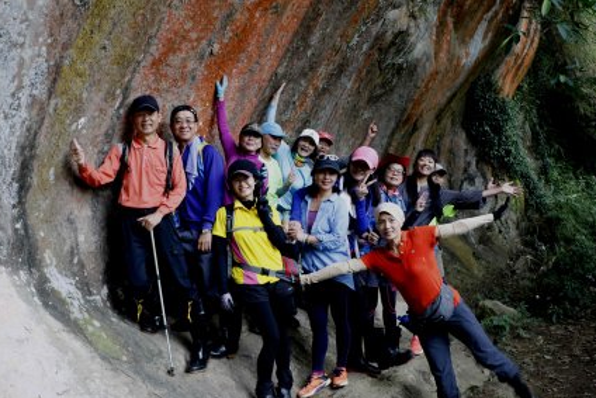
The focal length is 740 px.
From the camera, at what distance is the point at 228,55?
7724mm

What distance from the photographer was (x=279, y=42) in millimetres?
8472

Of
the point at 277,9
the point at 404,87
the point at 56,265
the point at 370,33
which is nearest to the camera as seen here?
the point at 56,265

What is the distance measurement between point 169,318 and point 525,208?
12473 millimetres

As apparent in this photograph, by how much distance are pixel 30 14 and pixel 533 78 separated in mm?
17492

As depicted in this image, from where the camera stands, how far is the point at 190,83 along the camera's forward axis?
7.39 metres

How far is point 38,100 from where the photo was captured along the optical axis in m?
5.89

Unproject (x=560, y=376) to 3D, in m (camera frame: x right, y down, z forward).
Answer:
(3.32, 2.24, 9.70)

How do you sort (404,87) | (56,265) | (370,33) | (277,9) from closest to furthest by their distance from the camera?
1. (56,265)
2. (277,9)
3. (370,33)
4. (404,87)

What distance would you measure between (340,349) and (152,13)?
143 inches

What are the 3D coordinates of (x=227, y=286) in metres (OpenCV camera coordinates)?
(-0.64, 0.78, 6.65)

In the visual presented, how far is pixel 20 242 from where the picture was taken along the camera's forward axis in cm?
576

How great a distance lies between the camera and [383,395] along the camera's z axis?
23.8ft

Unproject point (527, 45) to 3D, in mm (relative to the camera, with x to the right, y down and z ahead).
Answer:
(5532, -3702, 18039)

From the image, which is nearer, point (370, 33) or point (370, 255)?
point (370, 255)

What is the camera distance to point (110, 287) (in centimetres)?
672

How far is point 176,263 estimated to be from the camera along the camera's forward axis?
21.6 feet

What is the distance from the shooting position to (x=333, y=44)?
969 centimetres

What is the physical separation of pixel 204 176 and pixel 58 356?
220 centimetres

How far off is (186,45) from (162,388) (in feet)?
10.6

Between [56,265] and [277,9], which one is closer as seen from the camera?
[56,265]

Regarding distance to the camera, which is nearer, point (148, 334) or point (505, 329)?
point (148, 334)

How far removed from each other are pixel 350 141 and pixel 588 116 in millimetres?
12075
